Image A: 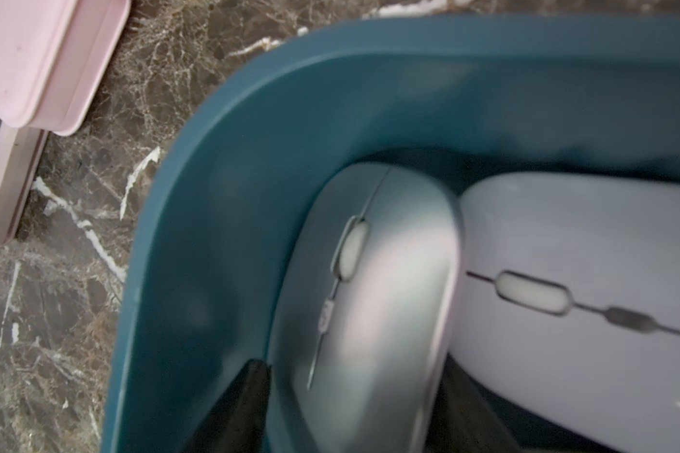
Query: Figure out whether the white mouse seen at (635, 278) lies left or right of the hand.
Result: Right for the white mouse seen at (635, 278).
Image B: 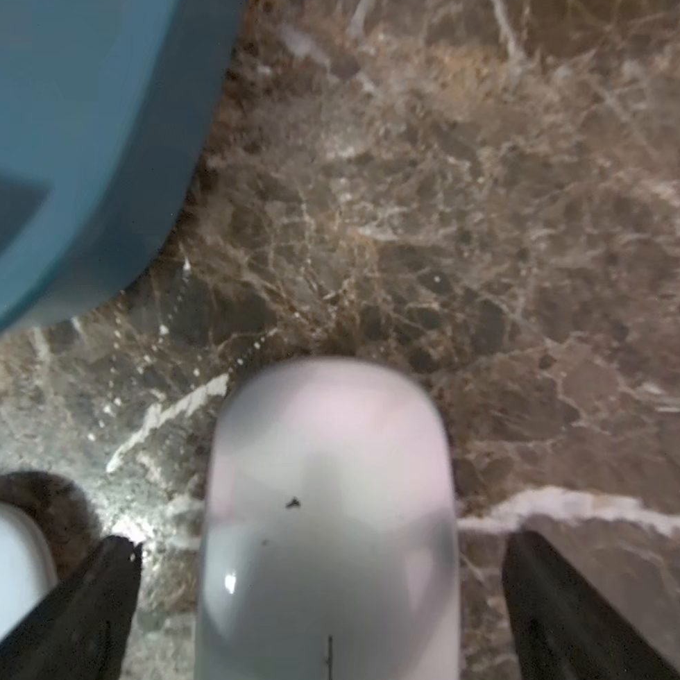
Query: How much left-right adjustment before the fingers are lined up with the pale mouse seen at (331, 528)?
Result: About 0.3 cm to the right, I think.
